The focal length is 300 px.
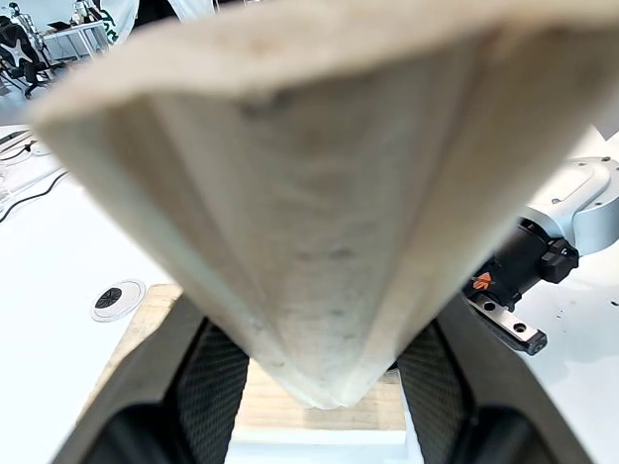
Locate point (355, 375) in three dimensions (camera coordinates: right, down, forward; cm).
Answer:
(1.3, 4.0, 8.1)

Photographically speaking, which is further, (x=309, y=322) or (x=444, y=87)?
(x=309, y=322)

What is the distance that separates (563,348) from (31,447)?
40.7 centimetres

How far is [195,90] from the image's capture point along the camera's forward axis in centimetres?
3.9

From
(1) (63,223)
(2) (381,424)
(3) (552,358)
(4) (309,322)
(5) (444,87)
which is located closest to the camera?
(5) (444,87)

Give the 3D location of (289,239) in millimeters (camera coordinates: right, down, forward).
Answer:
(-3, 1, 47)

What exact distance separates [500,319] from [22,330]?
419 millimetres

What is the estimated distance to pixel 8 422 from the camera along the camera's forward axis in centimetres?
22.8

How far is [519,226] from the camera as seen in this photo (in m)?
0.192

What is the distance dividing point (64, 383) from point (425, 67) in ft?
1.110

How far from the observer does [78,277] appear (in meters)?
0.343

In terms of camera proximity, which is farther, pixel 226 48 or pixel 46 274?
pixel 46 274

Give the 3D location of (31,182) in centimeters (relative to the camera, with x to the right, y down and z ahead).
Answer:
(-48.7, -8.6, 54.7)

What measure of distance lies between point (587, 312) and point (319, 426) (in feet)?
0.784

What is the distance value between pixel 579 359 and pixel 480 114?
27.0cm

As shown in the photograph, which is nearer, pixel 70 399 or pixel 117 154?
pixel 117 154

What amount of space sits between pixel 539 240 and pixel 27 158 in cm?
85.4

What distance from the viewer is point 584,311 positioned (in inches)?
9.29

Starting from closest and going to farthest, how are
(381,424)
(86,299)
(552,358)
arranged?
(381,424) < (552,358) < (86,299)

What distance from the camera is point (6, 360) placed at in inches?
10.75

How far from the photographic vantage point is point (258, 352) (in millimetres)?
73

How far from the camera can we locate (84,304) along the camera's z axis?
311mm

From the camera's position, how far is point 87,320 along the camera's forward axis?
29.6cm
